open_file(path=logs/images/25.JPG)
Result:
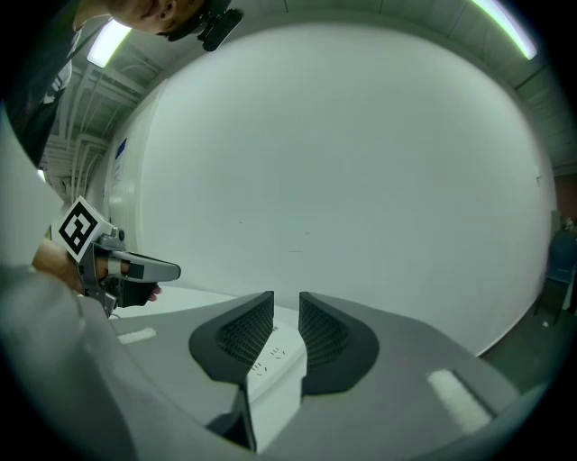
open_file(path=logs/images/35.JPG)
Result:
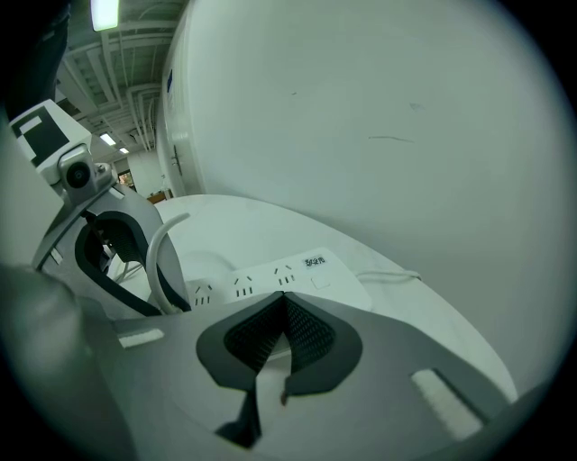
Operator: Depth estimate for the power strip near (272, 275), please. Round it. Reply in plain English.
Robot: The camera depth at the power strip near (272, 275) is 0.14 m.
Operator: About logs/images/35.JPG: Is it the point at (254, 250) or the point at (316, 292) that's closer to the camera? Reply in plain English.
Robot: Depth-wise, of the point at (254, 250) and the point at (316, 292), the nearer is the point at (316, 292).
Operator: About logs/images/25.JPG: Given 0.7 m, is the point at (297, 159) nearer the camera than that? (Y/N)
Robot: Y.
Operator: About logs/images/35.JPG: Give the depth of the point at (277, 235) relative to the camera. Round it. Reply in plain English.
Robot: Along the camera's viewing axis, the point at (277, 235) is 0.25 m out.
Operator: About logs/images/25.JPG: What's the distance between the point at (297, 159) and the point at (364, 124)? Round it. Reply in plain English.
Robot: The distance of the point at (297, 159) from the point at (364, 124) is about 0.23 m.
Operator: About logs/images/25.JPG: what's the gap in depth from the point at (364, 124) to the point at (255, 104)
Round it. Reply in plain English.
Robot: From the viewpoint, the point at (255, 104) is farther than the point at (364, 124) by approximately 0.06 m.
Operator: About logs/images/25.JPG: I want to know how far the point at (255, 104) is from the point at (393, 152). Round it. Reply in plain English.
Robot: The point at (255, 104) and the point at (393, 152) sit about 0.46 m from each other.
